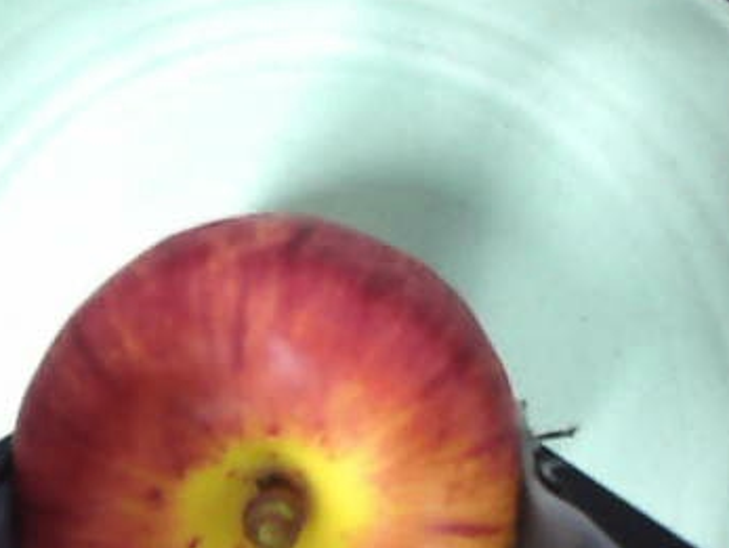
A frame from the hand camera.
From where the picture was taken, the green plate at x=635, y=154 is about 17.3 cm away.
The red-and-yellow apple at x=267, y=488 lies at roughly 10.7 cm from the camera.
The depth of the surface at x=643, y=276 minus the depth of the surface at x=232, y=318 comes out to 6.9 cm.
